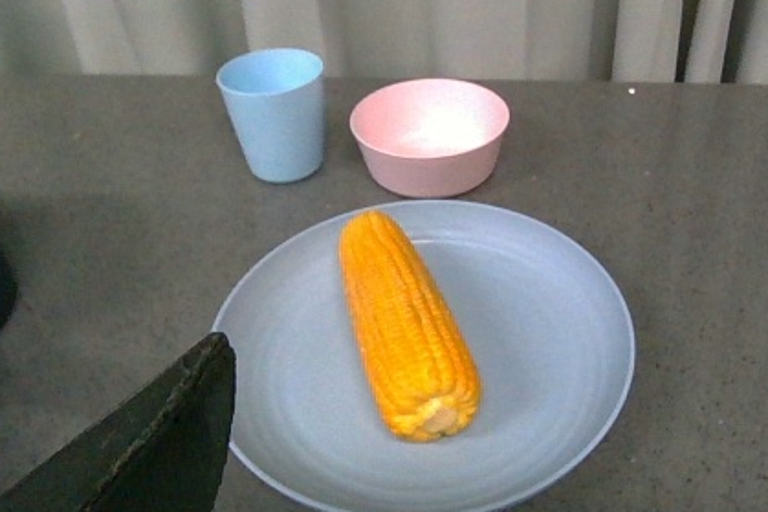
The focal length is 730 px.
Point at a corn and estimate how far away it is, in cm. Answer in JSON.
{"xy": [418, 362], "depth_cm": 34.7}
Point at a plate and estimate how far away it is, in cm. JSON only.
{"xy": [539, 311], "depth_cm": 43.3}
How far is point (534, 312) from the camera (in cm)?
43.2
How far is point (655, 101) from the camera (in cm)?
67.8
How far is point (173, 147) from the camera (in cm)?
60.8
